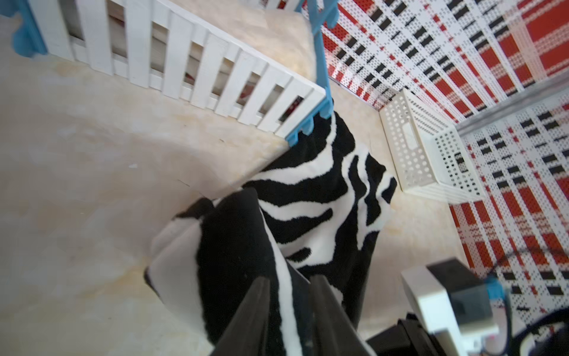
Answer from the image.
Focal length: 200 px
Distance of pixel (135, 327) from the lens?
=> approx. 16.1 cm
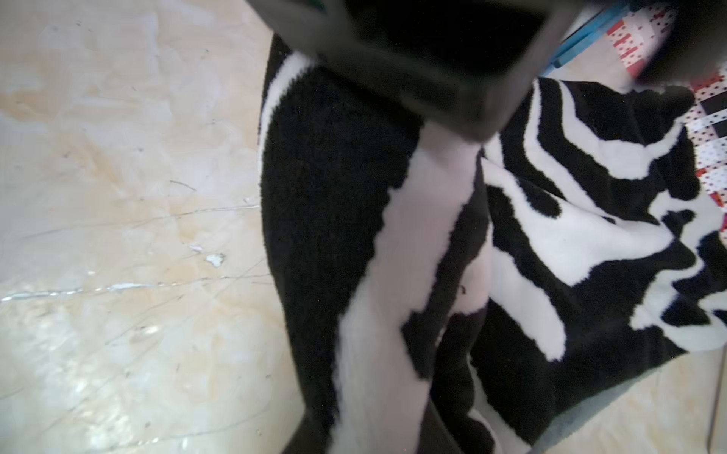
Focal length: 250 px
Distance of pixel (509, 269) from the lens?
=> approx. 15.7 cm
